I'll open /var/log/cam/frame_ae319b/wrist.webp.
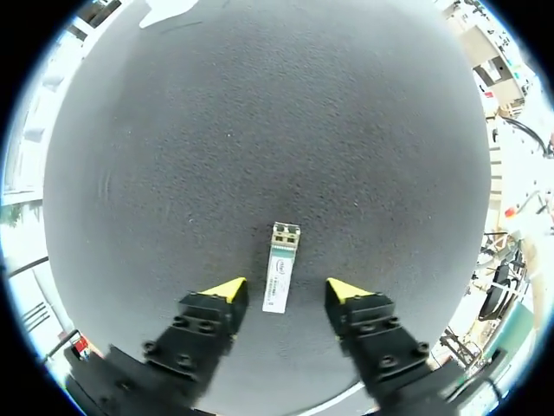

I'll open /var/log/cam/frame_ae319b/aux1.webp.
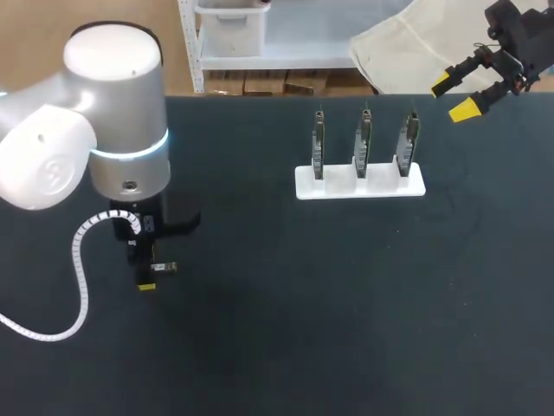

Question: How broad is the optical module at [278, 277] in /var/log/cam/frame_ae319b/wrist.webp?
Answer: 1.3 cm

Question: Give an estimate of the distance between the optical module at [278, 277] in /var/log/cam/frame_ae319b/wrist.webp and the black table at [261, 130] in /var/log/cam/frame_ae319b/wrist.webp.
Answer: 8.5 cm

